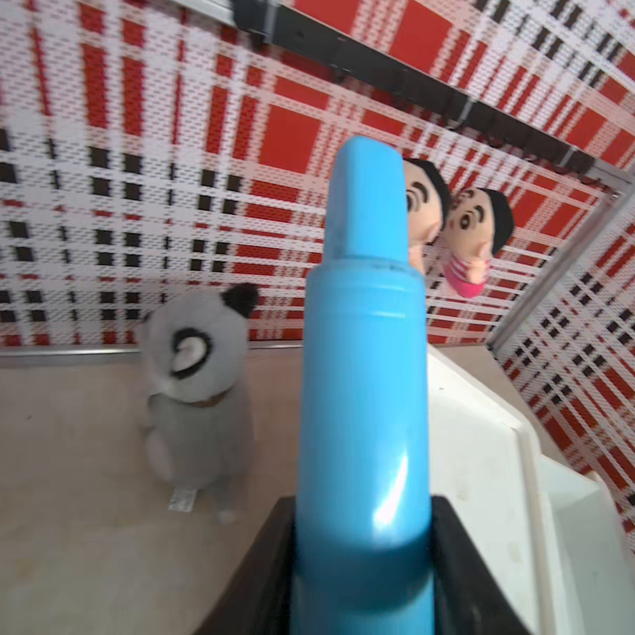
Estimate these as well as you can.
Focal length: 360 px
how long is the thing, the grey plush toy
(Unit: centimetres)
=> 25.7 cm.
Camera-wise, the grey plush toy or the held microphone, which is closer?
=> The held microphone.
